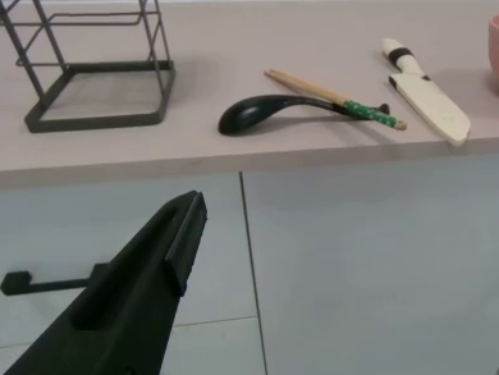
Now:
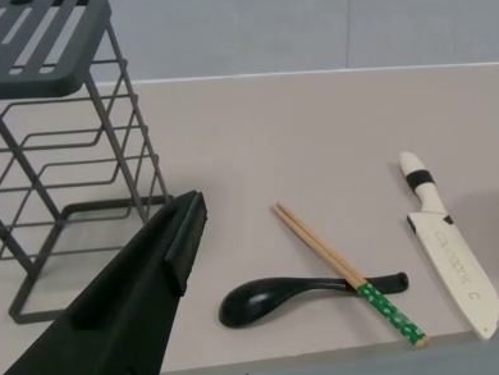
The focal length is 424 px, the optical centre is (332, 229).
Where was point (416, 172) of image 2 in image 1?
[396, 49]
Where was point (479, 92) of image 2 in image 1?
[459, 15]
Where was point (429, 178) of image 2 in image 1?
[408, 52]
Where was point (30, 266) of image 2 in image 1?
[42, 95]
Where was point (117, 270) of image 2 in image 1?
on the gripper
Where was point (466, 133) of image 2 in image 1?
[446, 37]
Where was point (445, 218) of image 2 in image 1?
[423, 77]
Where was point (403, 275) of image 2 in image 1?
[385, 106]
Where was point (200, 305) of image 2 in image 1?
[199, 124]
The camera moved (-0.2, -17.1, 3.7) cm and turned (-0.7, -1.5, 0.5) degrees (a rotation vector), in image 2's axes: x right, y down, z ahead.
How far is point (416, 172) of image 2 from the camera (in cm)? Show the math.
Same point in image 1: (396, 49)
Lens distortion: small
Without the rotation = (396, 49) rotated by (0.7, 1.5, -0.5) degrees = (406, 41)
Shift in y = 41 − 172 = -131 px
Pixels from centre = 41 − 229 = -188 px
Depth = (focal length × move down − pixels from centre × move ahead) / shift = (424 × (-17.1) − (-188) × 3.7) / (-131) = (-7250.4 − (-695.6)) / (-131) = -6554.8 / (-131) = 50.0 cm
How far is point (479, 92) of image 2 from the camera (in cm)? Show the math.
Same point in image 1: (459, 15)
Lens distortion: small
Without the rotation = (459, 15) rotated by (0.7, 1.5, -0.5) degrees = (470, 5)
Shift in y = 5 − 92 = -87 px
Pixels from centre = 5 − 229 = -224 px
Depth = (focal length × move down − pixels from centre × move ahead) / shift = (424 × (-17.1) − (-224) × 3.7) / (-87) = (-7250.4 − (-828.8)) / (-87) = -6421.6 / (-87) = 73.8 cm
